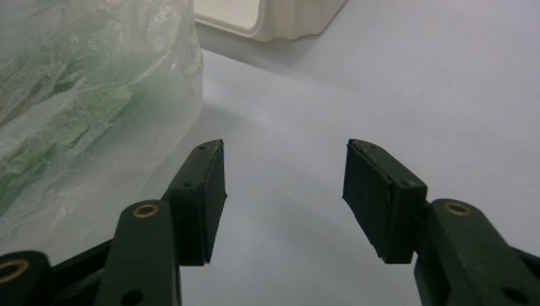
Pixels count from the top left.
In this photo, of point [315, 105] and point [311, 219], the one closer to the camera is point [311, 219].
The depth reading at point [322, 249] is 137 millimeters.
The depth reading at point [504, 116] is 161 millimeters.
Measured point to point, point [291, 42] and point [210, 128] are 97 millimeters apart.
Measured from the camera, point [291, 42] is 220 millimeters away.
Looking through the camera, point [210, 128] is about 186 millimeters away.
